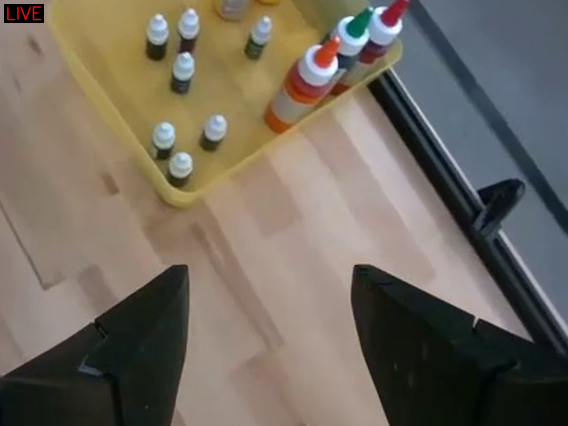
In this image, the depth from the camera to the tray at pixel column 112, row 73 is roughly 0.380m.
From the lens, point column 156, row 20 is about 0.359m away.
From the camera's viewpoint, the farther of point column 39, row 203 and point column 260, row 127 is point column 260, row 127.
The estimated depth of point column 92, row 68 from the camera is 0.375m.
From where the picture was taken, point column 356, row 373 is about 0.382m away.
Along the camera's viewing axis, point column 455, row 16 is 1.826m out.
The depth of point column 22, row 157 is 0.336m.
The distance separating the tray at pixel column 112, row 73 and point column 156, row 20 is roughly 0.062m.
